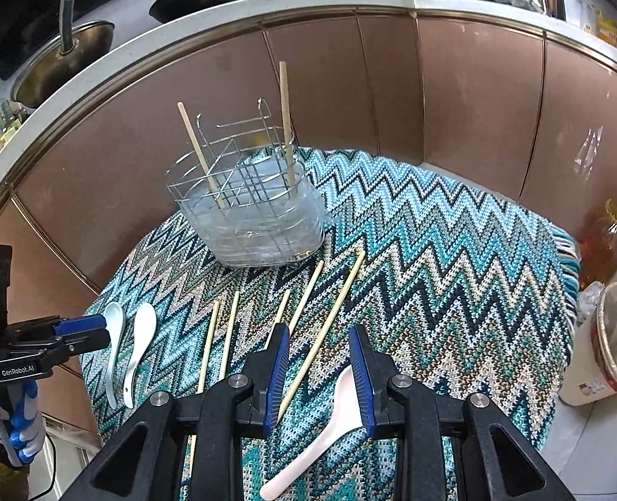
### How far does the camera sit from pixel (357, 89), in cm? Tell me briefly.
The distance between the lens and pixel (357, 89) is 60.9 centimetres.

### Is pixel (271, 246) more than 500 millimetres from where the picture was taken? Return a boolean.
False

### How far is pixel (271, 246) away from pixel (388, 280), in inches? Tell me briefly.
From pixel (271, 246) to pixel (388, 280) it is 4.8 inches.

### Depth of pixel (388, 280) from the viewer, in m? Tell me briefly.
The distance from the camera to pixel (388, 280) is 0.247 metres.

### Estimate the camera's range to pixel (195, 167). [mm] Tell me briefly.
Pixel (195, 167) is at a depth of 440 millimetres.

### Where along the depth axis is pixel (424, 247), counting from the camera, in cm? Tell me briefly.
The z-distance from the camera to pixel (424, 247) is 26.4 centimetres.

